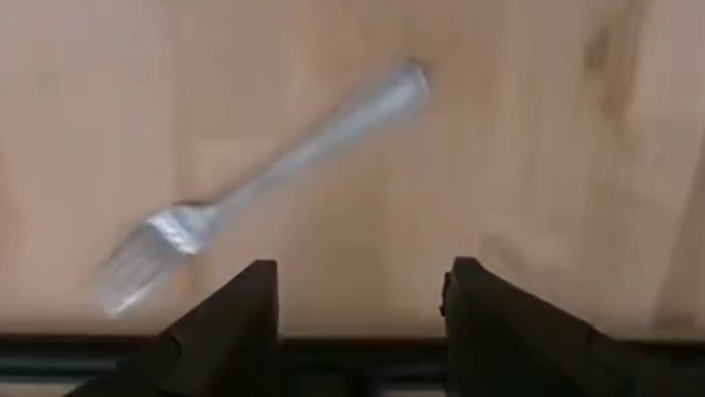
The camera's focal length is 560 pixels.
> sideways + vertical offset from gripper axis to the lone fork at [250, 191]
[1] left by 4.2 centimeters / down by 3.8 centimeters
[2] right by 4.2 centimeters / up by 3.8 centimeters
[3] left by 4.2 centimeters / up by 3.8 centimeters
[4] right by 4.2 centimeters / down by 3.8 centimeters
[1]
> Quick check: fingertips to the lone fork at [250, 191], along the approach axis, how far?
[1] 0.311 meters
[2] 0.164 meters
[2]
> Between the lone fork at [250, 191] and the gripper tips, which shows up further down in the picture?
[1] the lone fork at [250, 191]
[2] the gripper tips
[2]
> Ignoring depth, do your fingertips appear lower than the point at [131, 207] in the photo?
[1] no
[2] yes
[2]
